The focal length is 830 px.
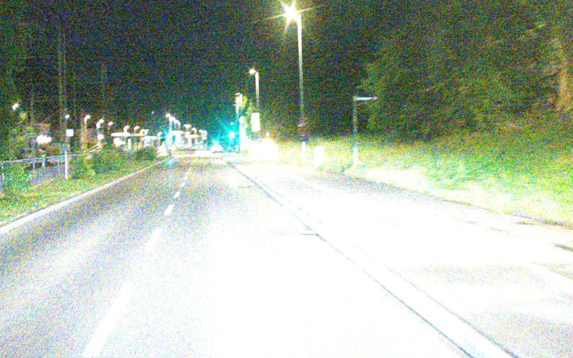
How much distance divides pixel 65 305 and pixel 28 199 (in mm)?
16035

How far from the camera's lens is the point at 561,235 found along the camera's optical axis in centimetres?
1169

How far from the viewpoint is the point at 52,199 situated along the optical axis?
23.7 m

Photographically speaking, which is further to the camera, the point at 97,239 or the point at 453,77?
the point at 453,77

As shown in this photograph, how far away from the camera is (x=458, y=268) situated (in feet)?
31.1

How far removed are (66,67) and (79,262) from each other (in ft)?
83.3

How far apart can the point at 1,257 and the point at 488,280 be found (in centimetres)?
745

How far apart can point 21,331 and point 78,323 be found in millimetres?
551

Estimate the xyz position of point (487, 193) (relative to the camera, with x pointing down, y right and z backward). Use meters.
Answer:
(0.26, 3.94, -16.25)

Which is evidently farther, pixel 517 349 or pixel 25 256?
pixel 25 256

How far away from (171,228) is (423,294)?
8858 mm

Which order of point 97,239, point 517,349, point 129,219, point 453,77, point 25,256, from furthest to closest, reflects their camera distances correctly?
point 453,77 → point 129,219 → point 97,239 → point 25,256 → point 517,349

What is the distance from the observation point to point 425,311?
24.6 feet

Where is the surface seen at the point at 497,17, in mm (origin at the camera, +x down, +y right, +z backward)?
(-7050, 9687, -37672)

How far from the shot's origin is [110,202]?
79.4ft

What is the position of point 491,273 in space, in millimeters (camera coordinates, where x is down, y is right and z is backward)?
(974, 2228, -9086)

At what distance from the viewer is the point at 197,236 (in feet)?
48.0

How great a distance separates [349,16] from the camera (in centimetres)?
7266

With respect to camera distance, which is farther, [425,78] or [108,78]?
[108,78]

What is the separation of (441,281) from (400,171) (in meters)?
15.5

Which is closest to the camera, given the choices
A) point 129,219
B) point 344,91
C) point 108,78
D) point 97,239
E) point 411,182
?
point 97,239

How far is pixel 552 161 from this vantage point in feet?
59.0

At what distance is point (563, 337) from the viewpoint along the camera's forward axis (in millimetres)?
6193
